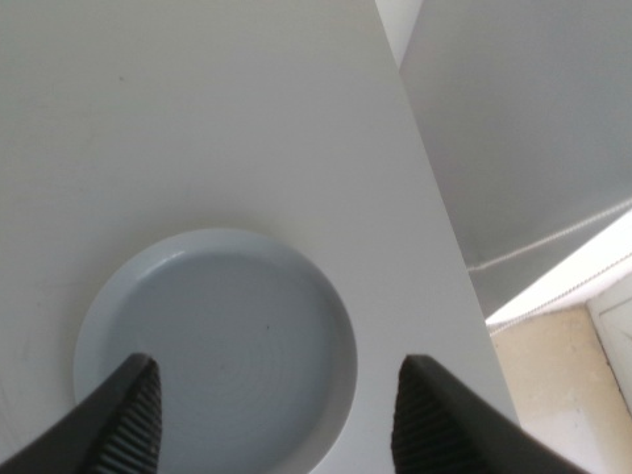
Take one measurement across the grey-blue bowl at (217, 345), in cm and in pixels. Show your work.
Real size ≈ 18.9 cm
Edges: (75, 350), (356, 350)
Size in pixels = 356 - 75 = 281 px
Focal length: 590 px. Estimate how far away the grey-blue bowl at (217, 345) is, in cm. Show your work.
Depth = focal length × real size / size in pixels = 590 × 18.9 / 281 = 39.7 cm
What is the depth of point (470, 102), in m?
0.739
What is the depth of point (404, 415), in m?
0.111
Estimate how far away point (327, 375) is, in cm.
39.5
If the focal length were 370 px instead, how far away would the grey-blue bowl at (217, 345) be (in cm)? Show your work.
Depth = focal length × real size / size in pixels = 370 × 18.9 / 281 = 24.9 cm
